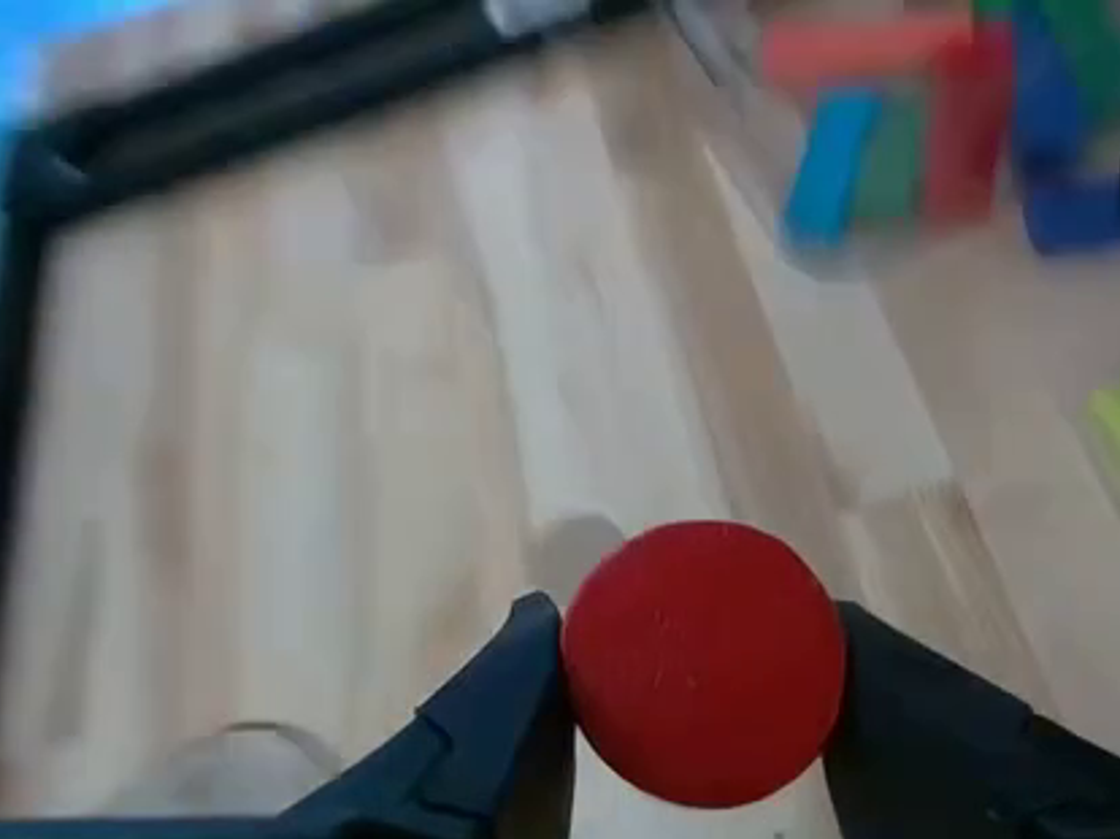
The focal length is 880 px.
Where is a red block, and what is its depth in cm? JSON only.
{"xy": [953, 188], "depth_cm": 34.3}
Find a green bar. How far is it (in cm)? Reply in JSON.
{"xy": [1102, 63], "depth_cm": 34.9}
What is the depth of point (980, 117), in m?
0.312
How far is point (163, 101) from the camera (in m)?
0.500
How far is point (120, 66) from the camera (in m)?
0.540
